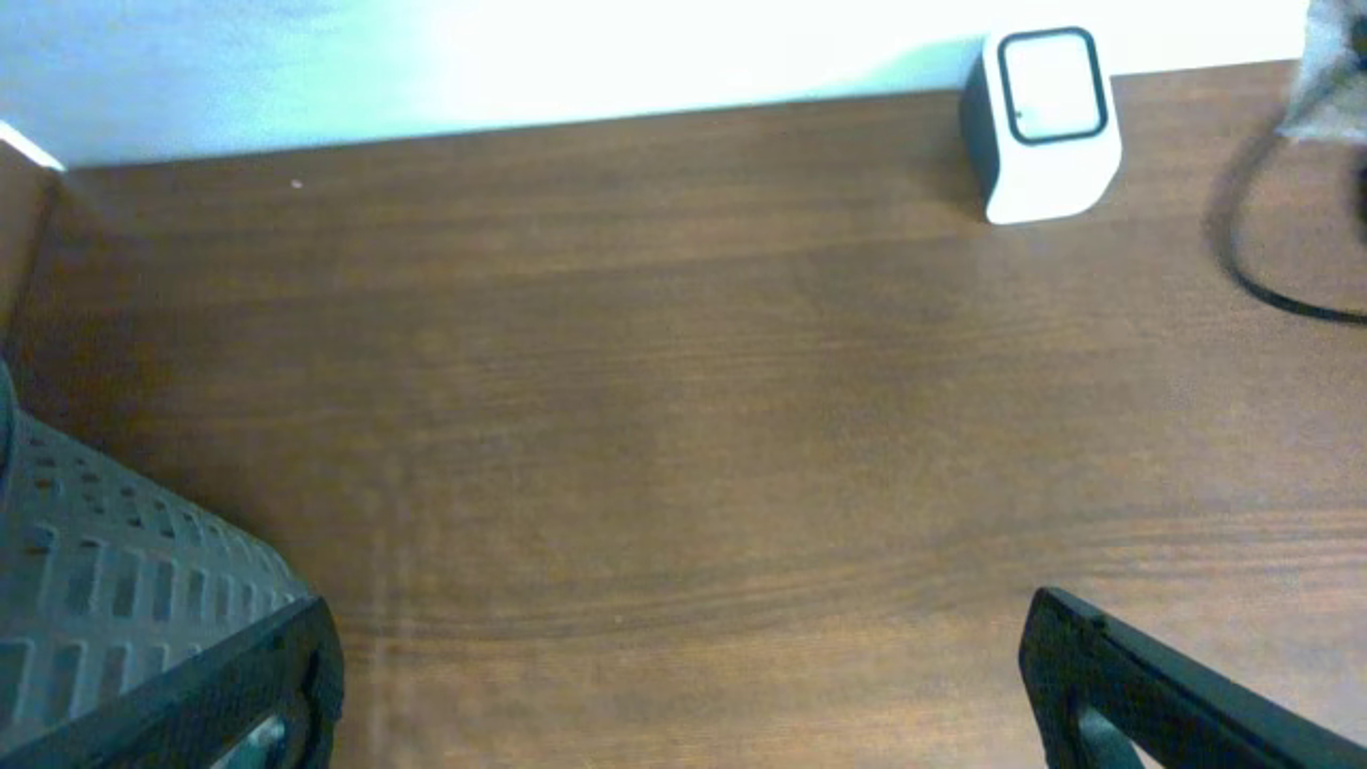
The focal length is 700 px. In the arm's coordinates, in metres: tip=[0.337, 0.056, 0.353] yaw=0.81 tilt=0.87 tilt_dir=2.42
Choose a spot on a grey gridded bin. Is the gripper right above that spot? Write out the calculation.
Grey gridded bin: pixel (135, 579)
Where the gripper would land: (705, 674)
Offset right in the picture ≈ -0.234 m
Offset up in the picture ≈ 0.030 m
Picture right, in the arm's axes = (cos(yaw), sin(yaw)) = (cos(0.81), sin(0.81)) = (0.689, 0.724)
Picture up, in the arm's axes = (-sin(yaw), cos(yaw)) = (-0.724, 0.689)
Move = offset right * picture right + offset up * picture up = -0.234 * (0.689, 0.724) + 0.030 * (-0.724, 0.689) = (-0.183, -0.149) m
New position = tip + move = (0.337, 0.056) + (-0.183, -0.149) = (0.154, -0.093) m
Distance to move = sqrt((-0.183)^2 + (-0.149)^2) = 0.236 m
Lined up (within 0.02 m)? 0.236 >= 0.02, so no
